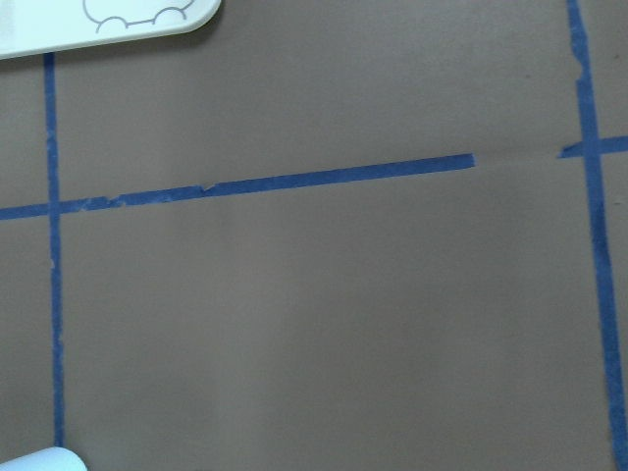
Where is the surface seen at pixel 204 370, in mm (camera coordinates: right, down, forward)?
(-81, 101, 334)

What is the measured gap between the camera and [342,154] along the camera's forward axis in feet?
1.060

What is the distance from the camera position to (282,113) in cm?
33.4

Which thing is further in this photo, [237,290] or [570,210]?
[237,290]

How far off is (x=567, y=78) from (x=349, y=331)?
222 mm

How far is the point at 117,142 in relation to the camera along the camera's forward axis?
1.176 feet

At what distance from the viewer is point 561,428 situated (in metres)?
0.286

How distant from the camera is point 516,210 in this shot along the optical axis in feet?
0.980

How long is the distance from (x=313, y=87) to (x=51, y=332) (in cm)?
28.0

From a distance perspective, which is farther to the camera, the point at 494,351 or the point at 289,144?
the point at 289,144

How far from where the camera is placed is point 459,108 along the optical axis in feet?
1.015

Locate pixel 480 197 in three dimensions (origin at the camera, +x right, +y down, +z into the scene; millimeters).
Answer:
(110, -24, 304)

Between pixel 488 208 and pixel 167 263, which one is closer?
pixel 488 208

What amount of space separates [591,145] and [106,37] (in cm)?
36.3

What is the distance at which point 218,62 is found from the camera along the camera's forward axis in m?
0.346

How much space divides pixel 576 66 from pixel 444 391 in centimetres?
23.1

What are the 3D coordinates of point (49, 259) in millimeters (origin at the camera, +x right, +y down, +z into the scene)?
(-214, 21, 365)

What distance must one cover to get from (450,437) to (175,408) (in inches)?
7.76

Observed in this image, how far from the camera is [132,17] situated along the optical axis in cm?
35.8

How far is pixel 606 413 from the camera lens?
282 millimetres

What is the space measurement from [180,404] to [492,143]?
290 mm
